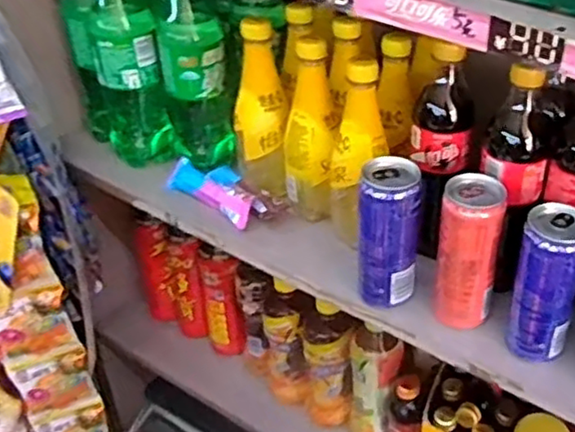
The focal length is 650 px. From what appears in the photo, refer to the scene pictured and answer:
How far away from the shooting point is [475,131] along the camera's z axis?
1.992ft

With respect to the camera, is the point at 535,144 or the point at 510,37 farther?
the point at 535,144

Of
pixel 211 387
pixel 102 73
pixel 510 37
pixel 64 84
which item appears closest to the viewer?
pixel 510 37

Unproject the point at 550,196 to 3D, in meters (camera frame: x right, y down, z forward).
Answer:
(0.239, -0.017, 0.556)

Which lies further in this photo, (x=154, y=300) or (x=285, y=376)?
(x=154, y=300)

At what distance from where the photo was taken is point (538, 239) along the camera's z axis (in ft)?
1.640

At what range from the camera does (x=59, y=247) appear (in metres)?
0.917

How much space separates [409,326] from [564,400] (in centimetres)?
16.1

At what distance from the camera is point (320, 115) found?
27.23 inches

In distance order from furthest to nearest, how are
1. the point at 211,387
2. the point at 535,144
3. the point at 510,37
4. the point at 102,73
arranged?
the point at 211,387, the point at 102,73, the point at 535,144, the point at 510,37

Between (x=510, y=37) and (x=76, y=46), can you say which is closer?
(x=510, y=37)

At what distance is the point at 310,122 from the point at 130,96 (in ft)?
0.819

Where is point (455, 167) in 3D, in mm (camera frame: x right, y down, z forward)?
(167, -48, 626)

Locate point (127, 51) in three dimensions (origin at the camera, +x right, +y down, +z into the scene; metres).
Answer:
(-0.167, -0.183, 0.782)

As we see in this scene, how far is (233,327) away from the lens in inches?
38.78

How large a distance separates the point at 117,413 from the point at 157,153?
21.11 inches

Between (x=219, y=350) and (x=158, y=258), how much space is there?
162mm

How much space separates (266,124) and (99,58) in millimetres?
202

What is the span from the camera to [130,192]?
0.832 meters

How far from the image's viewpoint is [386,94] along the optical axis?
0.693 metres

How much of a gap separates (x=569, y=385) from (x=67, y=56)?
69.7cm

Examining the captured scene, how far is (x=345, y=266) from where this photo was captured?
705 millimetres

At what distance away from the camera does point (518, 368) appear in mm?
569
